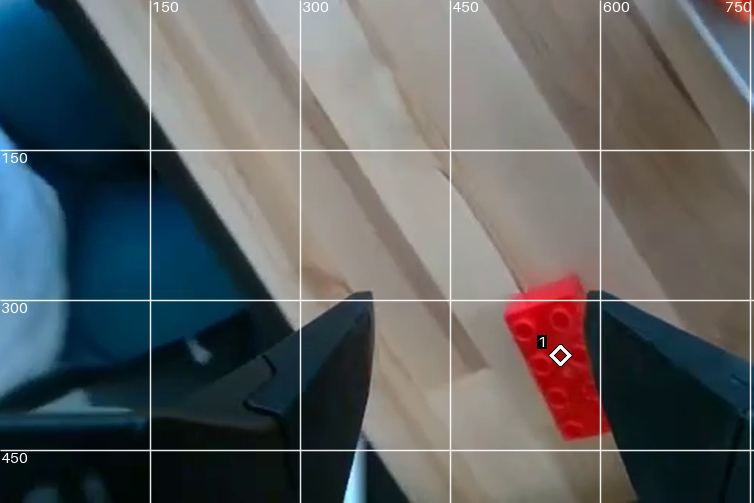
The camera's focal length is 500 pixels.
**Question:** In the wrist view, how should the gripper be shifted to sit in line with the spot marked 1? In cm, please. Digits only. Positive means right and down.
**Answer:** [3.9, 6.4]

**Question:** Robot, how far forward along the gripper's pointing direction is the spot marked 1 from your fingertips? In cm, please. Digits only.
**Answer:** 7.6

